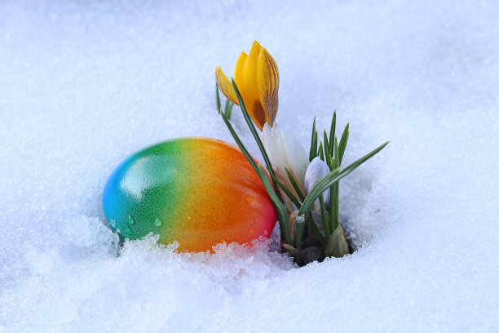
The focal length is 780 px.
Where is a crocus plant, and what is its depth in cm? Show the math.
Pixel: (290, 160)
Opposite edges: (240, 55), (337, 256)
Size in the image = √((337 − 240)² + (256 − 55)²) = 223 px
True size ≈ 7.5 cm
Distance from the camera = focal length × true size ÷ size in the image = 780 × 7.5 ÷ 223 = 26.2 cm
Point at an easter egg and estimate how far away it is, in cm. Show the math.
Pixel: (189, 195)
Opposite edges: (104, 188), (271, 202)
Size in the image = √((271 − 104)² + (202 − 188)²) = 168 px
True size ≈ 5.6 cm
Distance from the camera = focal length × true size ÷ size in the image = 780 × 5.6 ÷ 168 = 26.0 cm
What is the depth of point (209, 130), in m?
0.311
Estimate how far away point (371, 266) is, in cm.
25.6
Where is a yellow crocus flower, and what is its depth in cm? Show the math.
Pixel: (254, 84)
Opposite edges: (244, 52), (262, 127)
Size in the image = √((262 − 244)² + (127 − 52)²) = 77 px
True size ≈ 2.5 cm
Distance from the camera = focal length × true size ÷ size in the image = 780 × 2.5 ÷ 77 = 25.3 cm
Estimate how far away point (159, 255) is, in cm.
26.1
